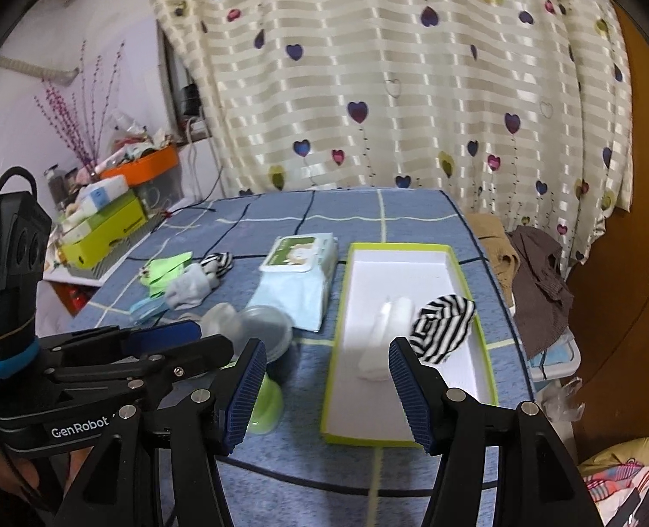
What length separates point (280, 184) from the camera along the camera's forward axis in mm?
718

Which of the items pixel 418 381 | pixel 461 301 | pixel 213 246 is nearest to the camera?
pixel 418 381

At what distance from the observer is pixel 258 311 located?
0.882 feet

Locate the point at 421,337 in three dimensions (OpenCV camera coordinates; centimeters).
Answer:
(10.3, 7.8, 26.0)

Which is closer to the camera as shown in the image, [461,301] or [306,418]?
[306,418]

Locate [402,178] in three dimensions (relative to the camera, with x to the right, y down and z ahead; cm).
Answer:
(21.6, -23.8, 68.9)

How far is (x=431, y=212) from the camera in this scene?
52.7 cm

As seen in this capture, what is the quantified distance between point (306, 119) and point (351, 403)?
0.652 meters

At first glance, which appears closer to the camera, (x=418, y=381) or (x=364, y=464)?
(x=418, y=381)

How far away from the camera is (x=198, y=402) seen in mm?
69

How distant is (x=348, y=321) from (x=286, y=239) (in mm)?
144

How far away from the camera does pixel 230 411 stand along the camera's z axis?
70 mm

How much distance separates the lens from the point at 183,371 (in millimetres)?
111

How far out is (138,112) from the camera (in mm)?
695

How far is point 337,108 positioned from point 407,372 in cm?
71.4

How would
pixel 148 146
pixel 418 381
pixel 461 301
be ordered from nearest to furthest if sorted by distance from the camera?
1. pixel 418 381
2. pixel 461 301
3. pixel 148 146

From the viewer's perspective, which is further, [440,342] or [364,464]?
[440,342]

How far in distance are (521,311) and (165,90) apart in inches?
51.71

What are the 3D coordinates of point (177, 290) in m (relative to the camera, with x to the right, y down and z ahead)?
(-0.217, 0.038, 0.346)

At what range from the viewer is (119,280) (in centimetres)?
45.9

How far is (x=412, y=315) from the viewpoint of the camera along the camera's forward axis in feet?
0.915

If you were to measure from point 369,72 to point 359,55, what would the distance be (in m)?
0.054

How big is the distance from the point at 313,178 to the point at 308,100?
22.0 cm
